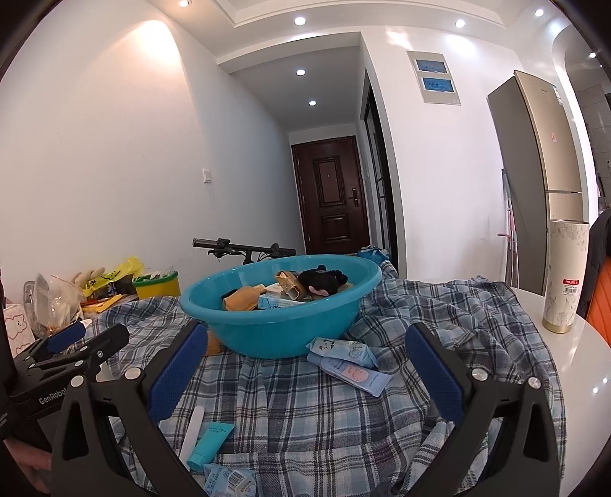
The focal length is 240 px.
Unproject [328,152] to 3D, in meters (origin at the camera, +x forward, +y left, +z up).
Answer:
(4.016, -0.441, 1.885)

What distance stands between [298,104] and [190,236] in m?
2.656

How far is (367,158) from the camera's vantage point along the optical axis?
327.4cm

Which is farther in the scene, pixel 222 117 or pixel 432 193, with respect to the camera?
pixel 222 117

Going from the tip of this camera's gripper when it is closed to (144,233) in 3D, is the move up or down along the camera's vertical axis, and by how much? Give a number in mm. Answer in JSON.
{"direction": "up", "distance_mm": 136}

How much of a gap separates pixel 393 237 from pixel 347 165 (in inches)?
81.22

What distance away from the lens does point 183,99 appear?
1.102m

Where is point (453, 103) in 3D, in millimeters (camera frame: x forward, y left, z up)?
(1213, -1112, 1135)

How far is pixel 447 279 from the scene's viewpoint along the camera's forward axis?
1.526 meters

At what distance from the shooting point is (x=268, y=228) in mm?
2605

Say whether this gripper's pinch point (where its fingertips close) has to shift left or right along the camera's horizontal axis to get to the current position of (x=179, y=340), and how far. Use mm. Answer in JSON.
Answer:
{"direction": "left", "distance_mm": 55}

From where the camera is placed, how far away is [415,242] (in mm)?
1520

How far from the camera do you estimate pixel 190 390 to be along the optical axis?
24.2 centimetres

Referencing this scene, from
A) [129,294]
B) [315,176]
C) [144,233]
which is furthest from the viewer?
[315,176]

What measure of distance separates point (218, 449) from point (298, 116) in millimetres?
3951

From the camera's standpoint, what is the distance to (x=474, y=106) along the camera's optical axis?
1.171 meters

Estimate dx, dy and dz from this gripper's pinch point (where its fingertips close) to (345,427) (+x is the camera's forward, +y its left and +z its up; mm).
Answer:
(50, -38, -129)

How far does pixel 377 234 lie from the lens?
11.349 ft

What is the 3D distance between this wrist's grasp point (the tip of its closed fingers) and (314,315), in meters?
0.147

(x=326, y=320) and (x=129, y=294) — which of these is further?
(x=129, y=294)

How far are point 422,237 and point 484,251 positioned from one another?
0.560 m

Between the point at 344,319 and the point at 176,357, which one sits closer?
the point at 176,357

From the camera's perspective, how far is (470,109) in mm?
1188

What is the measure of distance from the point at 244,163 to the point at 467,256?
2.074 metres

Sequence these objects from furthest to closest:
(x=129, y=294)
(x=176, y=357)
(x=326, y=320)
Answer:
(x=129, y=294)
(x=326, y=320)
(x=176, y=357)

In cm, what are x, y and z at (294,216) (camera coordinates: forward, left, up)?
(387.8, 15.9, 64.8)

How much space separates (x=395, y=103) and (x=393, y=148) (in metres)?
0.355
